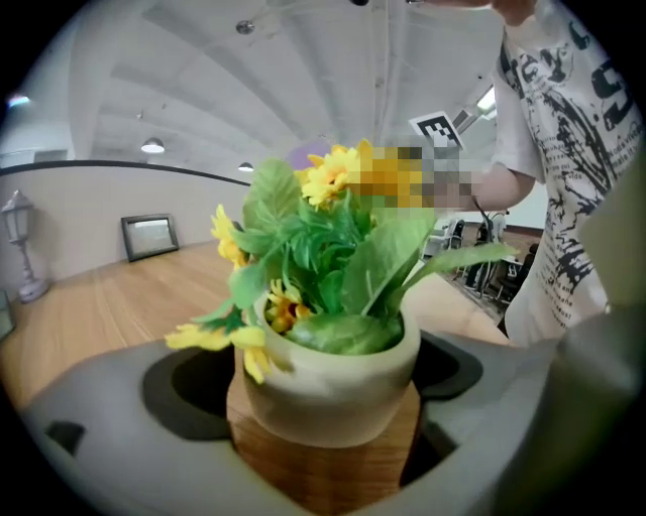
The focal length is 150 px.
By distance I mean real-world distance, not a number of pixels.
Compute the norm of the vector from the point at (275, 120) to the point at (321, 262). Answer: around 201.1 inches
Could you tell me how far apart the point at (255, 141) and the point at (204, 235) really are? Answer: around 219.4 inches
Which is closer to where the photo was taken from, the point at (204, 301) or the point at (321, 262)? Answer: the point at (321, 262)
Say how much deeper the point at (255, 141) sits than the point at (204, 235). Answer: around 145.0 inches
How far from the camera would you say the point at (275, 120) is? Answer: around 129.1 inches
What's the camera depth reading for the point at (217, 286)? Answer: around 8.4 inches
